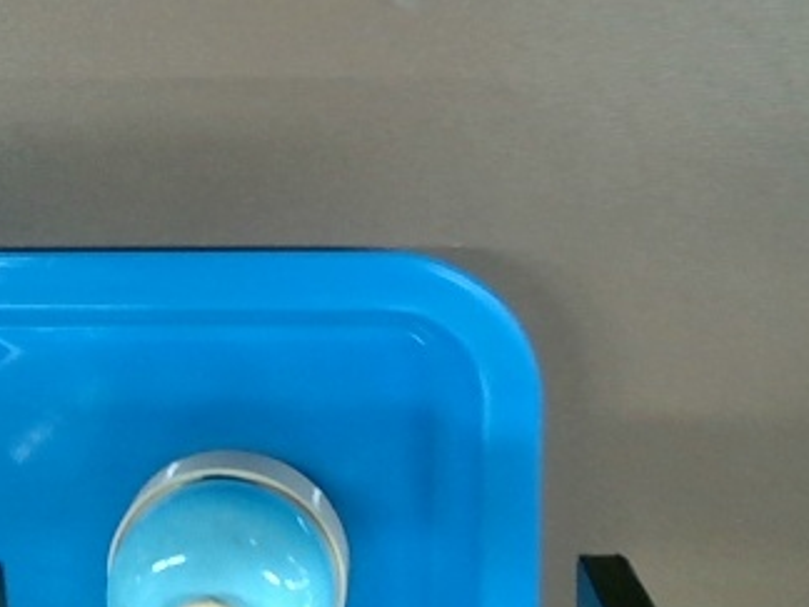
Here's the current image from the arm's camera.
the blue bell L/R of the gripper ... left
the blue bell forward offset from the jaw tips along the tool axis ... 0.061 m
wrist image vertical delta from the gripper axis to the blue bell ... 0.032 m down
